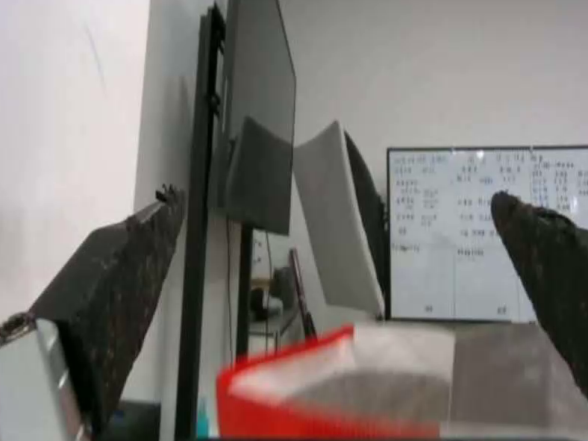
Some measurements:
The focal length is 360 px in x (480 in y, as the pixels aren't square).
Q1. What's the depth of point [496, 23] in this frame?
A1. It's about 2.765 meters away.

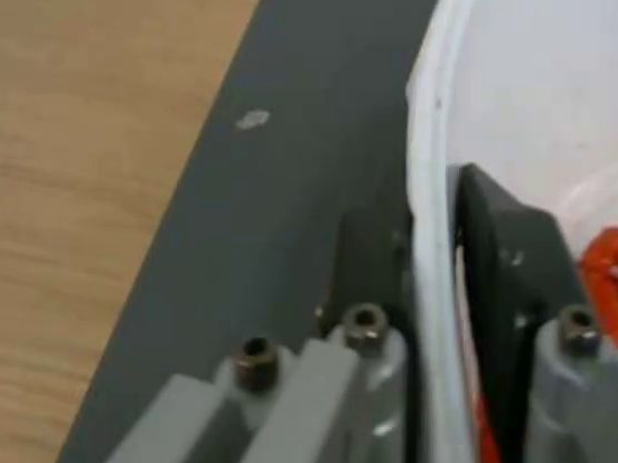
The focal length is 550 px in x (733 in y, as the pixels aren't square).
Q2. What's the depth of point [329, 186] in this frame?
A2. It's about 0.223 meters away.

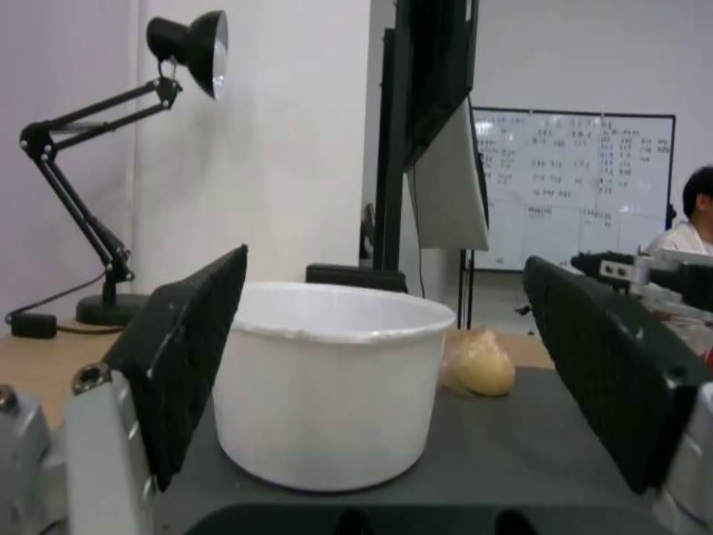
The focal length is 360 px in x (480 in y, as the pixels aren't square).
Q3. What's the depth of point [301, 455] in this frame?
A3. It's about 0.251 meters away.

